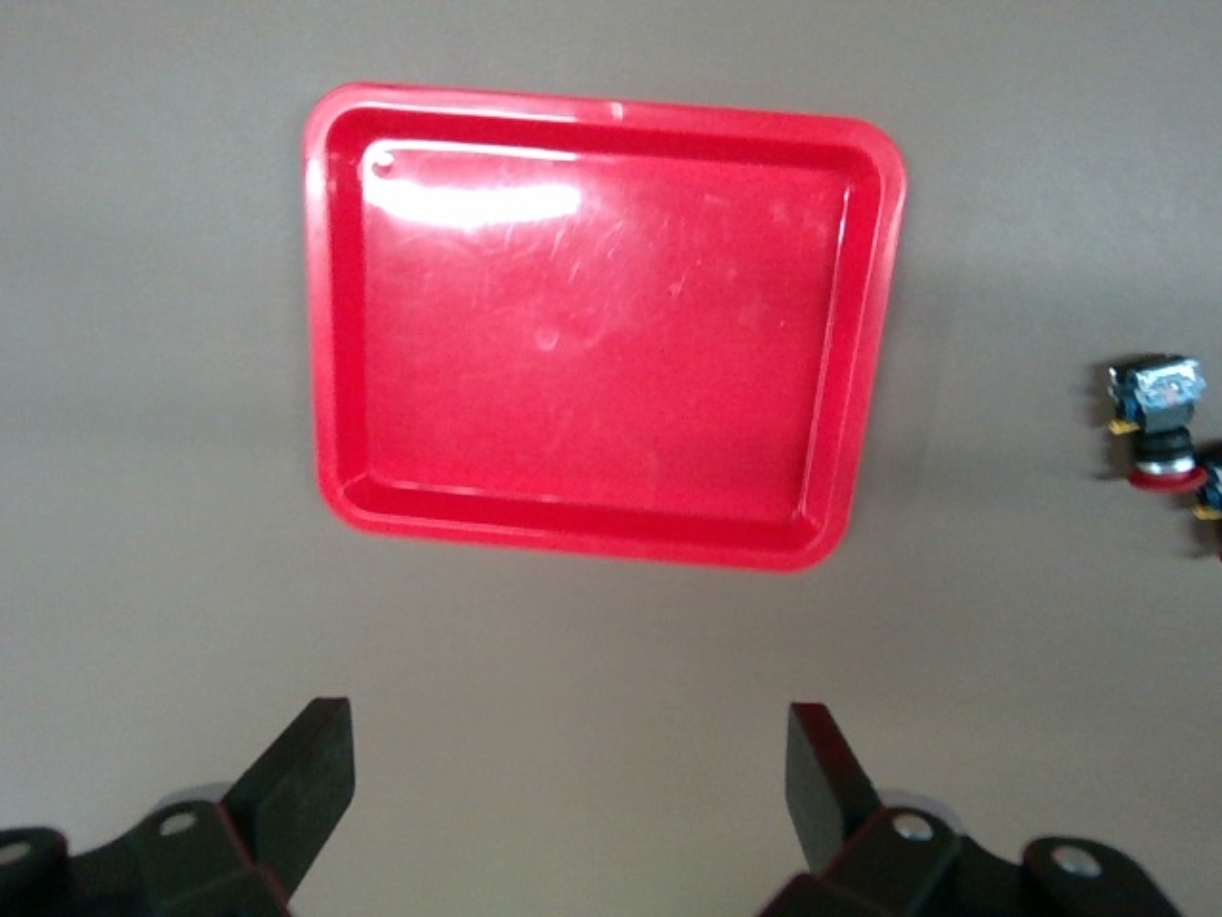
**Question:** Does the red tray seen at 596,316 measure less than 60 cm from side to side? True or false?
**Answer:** True

